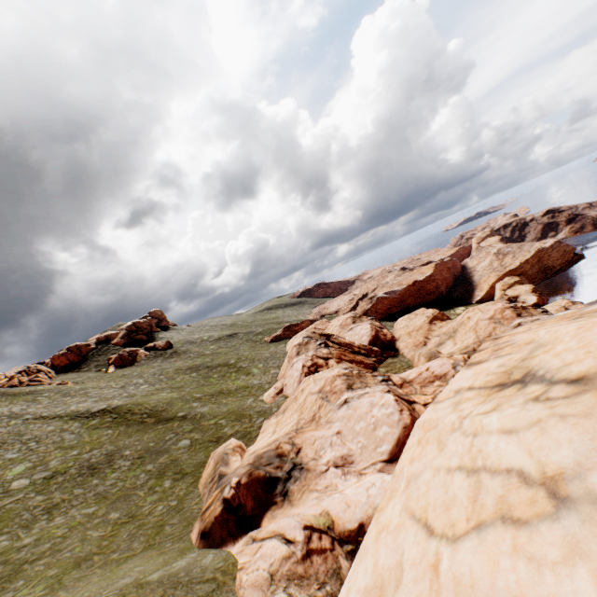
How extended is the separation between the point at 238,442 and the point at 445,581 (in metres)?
28.2

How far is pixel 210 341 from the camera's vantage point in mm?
73688

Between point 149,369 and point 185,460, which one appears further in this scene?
point 149,369

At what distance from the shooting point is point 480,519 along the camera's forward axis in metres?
2.69

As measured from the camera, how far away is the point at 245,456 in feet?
82.1

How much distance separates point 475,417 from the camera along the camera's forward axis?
3.78 metres

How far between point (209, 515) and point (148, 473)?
11.3 meters

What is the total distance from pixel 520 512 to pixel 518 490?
20cm

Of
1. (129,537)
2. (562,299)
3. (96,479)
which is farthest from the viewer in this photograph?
(562,299)

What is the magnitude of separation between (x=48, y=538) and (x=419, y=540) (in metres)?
27.8

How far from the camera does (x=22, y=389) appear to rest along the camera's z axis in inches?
1865

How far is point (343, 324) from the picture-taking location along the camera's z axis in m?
57.9

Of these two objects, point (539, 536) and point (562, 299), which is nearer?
point (539, 536)

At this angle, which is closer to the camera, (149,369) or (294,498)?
(294,498)

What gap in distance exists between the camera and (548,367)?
3828mm

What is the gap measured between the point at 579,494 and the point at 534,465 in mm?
454

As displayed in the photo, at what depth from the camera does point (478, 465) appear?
3152 mm

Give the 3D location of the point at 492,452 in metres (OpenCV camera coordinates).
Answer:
(2.03, 1.61, 3.11)

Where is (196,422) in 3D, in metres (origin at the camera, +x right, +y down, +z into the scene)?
(-11.70, 14.16, 34.19)

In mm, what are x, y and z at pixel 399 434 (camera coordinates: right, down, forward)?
(6691, 8973, 19734)

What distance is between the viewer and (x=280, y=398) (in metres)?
38.9

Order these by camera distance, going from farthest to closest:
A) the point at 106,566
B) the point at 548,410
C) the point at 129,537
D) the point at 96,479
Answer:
1. the point at 96,479
2. the point at 129,537
3. the point at 106,566
4. the point at 548,410

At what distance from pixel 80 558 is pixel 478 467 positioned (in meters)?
25.0
